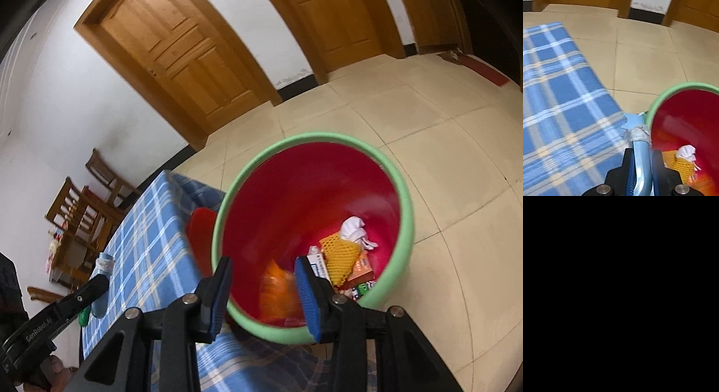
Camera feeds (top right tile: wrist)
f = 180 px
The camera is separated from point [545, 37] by 0.34 m.
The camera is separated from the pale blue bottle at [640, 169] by 0.11 m.
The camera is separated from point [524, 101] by 0.23 m.
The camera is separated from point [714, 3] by 1.69 m.
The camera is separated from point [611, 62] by 1.20 m.
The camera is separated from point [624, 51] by 1.31 m.
